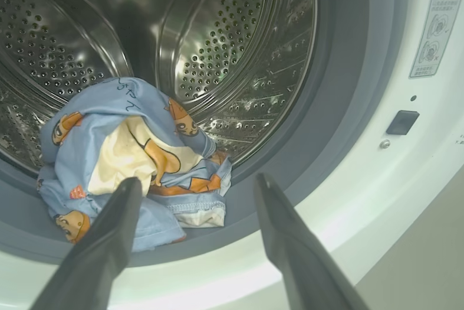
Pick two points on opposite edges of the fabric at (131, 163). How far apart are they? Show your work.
True size ≈ 18.3 cm
Opposite edges: (43, 158), (230, 170)
Size in pixels = sqrt((230 - 43)^2 + (170 - 158)^2) = 187 px
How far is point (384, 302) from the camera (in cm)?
62.7
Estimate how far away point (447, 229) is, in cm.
85.4
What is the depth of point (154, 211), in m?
0.239
